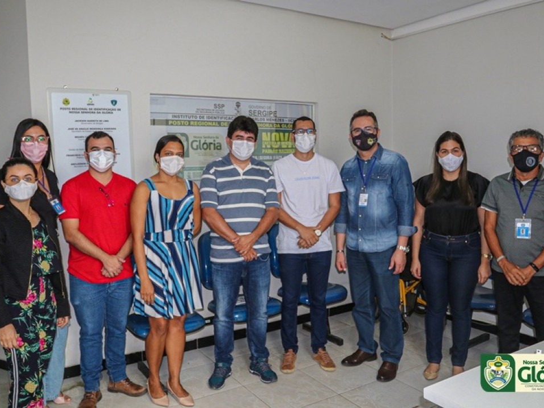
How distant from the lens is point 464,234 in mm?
3004

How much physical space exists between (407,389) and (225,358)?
1216mm

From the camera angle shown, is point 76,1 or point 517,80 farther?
point 517,80

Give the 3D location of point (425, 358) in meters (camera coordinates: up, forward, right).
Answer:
(-1.17, 3.65, 1.16)

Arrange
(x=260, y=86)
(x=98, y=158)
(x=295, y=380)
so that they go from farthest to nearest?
(x=260, y=86), (x=295, y=380), (x=98, y=158)

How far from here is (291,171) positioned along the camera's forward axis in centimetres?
334

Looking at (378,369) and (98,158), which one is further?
(378,369)

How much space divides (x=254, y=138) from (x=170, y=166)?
1.99 ft

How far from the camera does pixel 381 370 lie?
3.29 m

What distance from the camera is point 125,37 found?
11.3ft

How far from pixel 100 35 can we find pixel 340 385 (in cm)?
289

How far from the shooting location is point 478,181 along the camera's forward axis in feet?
10.1

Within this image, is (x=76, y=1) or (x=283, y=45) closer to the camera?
(x=76, y=1)

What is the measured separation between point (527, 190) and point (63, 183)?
287cm

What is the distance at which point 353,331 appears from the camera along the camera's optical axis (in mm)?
4239

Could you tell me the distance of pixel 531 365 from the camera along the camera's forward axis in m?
1.53

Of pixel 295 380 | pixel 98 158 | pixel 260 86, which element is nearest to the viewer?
pixel 98 158

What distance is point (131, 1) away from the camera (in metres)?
3.46

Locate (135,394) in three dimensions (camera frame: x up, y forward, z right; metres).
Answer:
(-1.21, 3.08, -0.87)

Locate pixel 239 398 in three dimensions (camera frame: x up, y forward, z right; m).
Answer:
(-1.23, 3.06, -0.21)

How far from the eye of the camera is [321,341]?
3.55 m

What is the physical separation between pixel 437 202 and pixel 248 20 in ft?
7.07

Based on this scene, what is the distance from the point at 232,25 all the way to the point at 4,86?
1729mm
